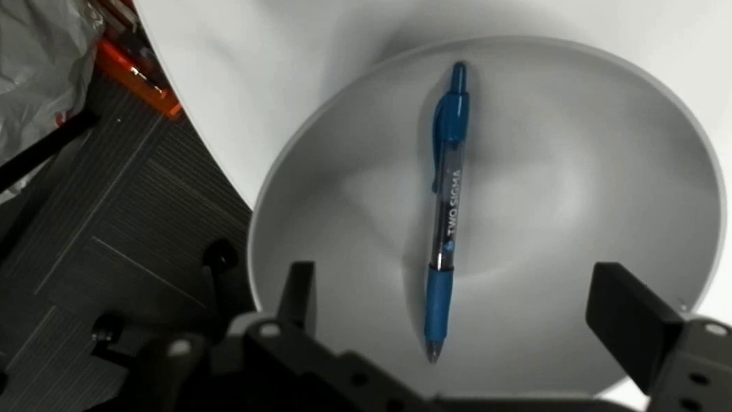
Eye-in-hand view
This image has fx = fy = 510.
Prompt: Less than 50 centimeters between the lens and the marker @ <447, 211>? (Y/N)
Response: Y.

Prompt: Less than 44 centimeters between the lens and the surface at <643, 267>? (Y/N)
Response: Y.

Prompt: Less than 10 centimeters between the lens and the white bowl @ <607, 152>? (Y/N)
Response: N.

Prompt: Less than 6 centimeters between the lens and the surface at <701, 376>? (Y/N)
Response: N.

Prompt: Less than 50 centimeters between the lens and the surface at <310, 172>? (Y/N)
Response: Y.

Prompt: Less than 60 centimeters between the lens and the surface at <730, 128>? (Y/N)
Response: Y.

